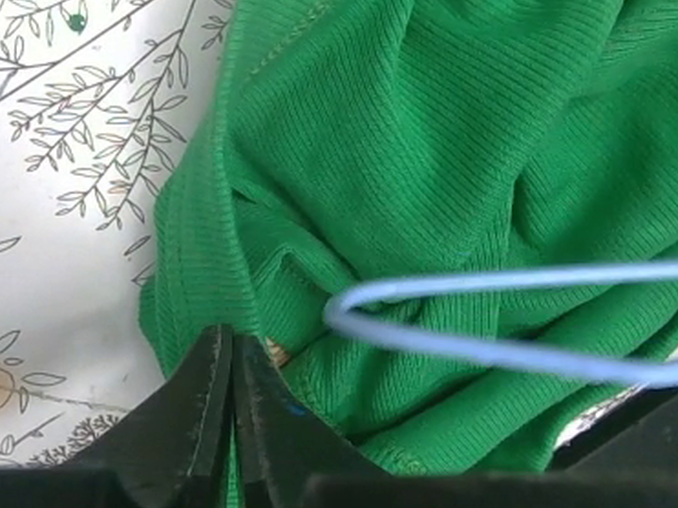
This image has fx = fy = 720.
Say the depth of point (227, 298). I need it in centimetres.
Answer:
14.5 cm.
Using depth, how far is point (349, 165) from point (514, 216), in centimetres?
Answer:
4.9 cm.
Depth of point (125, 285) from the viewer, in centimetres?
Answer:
17.8 cm.
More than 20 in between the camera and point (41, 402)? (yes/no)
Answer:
No.
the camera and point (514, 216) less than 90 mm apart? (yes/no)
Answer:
No.
